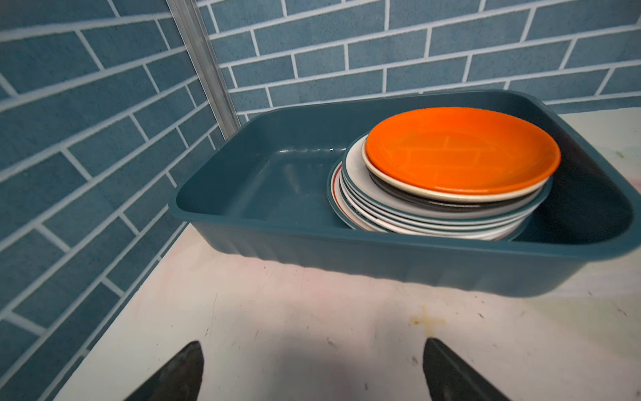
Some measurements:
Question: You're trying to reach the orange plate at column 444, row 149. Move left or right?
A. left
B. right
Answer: B

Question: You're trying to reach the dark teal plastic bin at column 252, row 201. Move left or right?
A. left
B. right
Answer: A

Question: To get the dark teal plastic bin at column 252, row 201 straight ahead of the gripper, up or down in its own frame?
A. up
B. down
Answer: B

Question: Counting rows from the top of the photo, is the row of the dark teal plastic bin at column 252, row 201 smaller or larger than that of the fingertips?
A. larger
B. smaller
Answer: B

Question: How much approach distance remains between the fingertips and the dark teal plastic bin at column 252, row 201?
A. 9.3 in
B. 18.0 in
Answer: A

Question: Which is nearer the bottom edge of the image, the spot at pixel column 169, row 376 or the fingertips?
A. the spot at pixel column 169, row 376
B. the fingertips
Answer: A

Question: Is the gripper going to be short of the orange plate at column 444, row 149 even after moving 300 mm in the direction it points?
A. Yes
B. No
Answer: B

